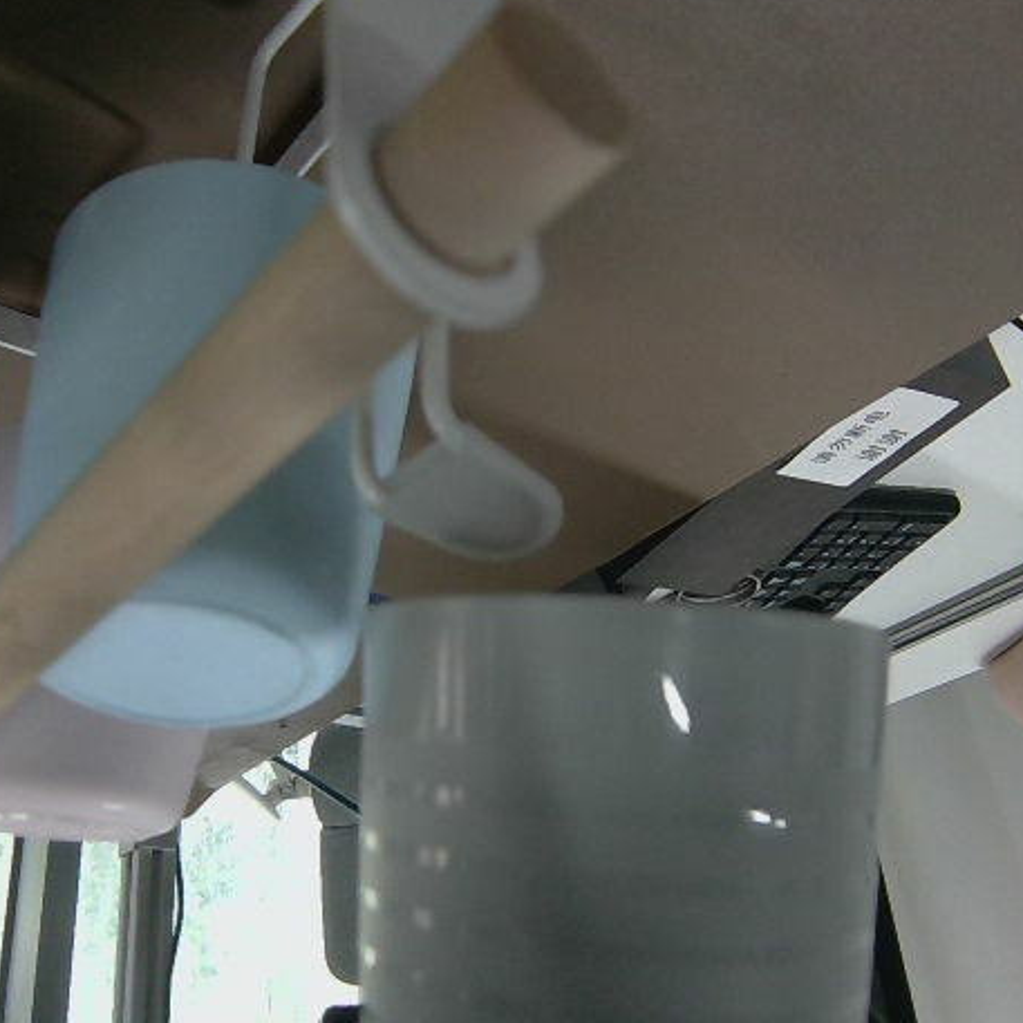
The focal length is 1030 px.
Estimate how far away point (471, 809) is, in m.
0.109
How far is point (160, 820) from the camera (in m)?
0.231
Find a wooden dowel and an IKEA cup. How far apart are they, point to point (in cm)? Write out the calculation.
Wooden dowel: at (193, 464), depth ~ 9.7 cm
IKEA cup: at (621, 824), depth ~ 10.4 cm
Gap in the image plane ~ 5.5 cm
Depth gap = 10.4 - 9.7 = 0.7 cm
Total distance = sqrt(gap in the image plane**2 + depth gap**2) = sqrt(5.5**2 + 0.7**2) = 5.5 cm
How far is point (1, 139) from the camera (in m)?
0.265
